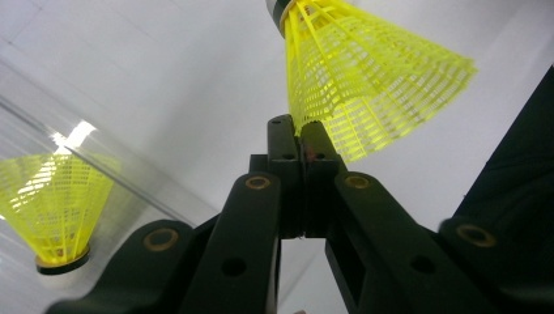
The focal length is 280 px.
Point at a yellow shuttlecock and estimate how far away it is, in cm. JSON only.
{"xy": [54, 190], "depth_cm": 16.3}
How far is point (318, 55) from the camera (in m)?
0.10
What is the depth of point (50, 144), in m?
0.19
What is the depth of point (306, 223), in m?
0.09
